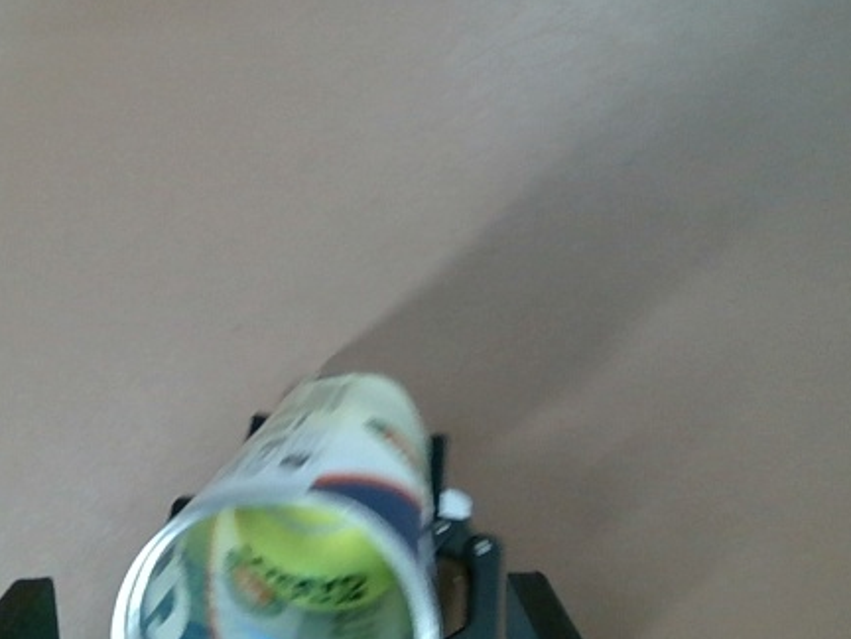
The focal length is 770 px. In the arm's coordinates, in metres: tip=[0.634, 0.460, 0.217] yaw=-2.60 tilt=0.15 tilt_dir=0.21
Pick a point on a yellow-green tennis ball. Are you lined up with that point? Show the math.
Yellow-green tennis ball: pixel (310, 553)
Spot straight below the gripper: (368, 402)
Offset right in the image ≈ -0.010 m
Offset up in the image ≈ -0.030 m
Image right, in the arm's axes = (cos(yaw), sin(yaw)) = (cos(-2.60), sin(-2.60)) = (-0.857, -0.516)
Image up, in the arm's axes = (-sin(yaw), cos(yaw)) = (0.516, -0.857)
Move = offset right × image right + offset up × image up = -0.010 × (-0.857, -0.516) + (-0.030) × (0.516, -0.857) = (-0.007, 0.031) m
Goal = tip + move = (0.634, 0.460) + (-0.007, 0.031) = (0.627, 0.491) m
Distance to move = √((-0.007)² + 0.031²) = 0.032 m
Lined up (within 0.02 m)? 0.032 ≥ 0.02, so no
